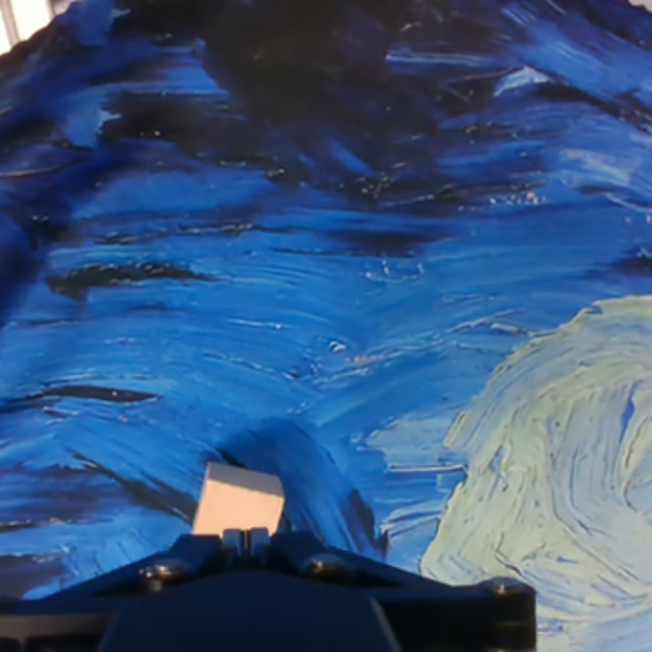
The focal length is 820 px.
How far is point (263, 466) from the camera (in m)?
0.331
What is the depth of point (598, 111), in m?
0.324
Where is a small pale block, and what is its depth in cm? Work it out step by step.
Location: (241, 498)
Edge pixels: (201, 497), (281, 514)
Span in the image = sqrt((281 - 201)^2 + (514 - 497)^2) = 82 px
Actual span: about 3.2 cm
Depth = focal length * actual span / span in the image = 820 * 3.2 / 82 = 32.0 cm
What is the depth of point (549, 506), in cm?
33.4
